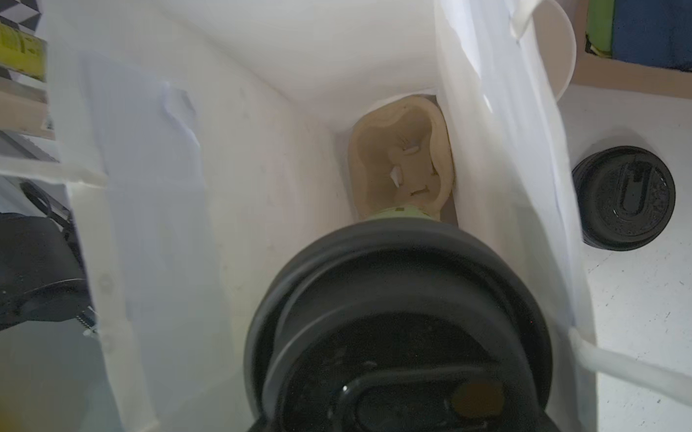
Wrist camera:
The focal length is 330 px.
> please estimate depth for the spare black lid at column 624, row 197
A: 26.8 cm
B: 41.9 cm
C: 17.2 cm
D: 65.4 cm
A: 26.8 cm
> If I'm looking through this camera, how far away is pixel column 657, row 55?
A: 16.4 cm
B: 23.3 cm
B: 23.3 cm
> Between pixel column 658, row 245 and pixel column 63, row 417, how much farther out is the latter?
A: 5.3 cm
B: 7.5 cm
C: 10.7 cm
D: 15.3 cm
D: 15.3 cm
